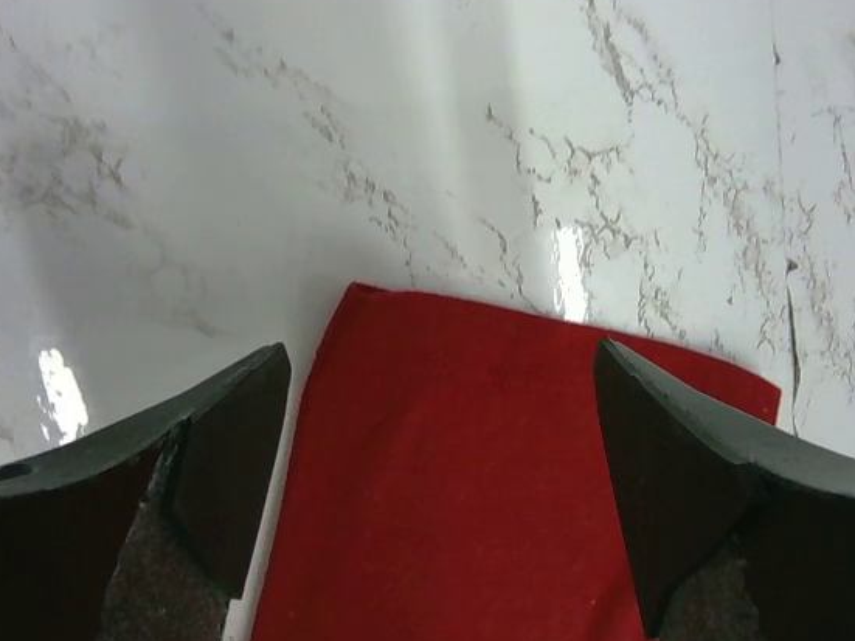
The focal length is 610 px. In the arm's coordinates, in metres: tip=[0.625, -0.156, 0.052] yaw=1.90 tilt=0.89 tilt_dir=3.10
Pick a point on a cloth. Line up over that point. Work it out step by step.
Cloth: pixel (447, 520)
Where the gripper would land: (398, 337)
Error right in the image ≈ 0.017 m
Error up in the image ≈ -0.060 m
Image right, in the arm's axes = (cos(yaw), sin(yaw)) = (cos(1.90), sin(1.90)) = (-0.323, 0.946)
Image up, in the arm's axes = (-sin(yaw), cos(yaw)) = (-0.946, -0.323)
Move = error right × image right + error up × image up = 0.017 × (-0.323, 0.946) + (-0.060) × (-0.946, -0.323) = (0.051, 0.035) m
New position = tip + move = (0.625, -0.156) + (0.051, 0.035) = (0.676, -0.121) m
Length of the move = √(0.051² + 0.035²) = 0.062 m
Lined up before the move (within 0.02 m)? 0.062 ≥ 0.02, so no
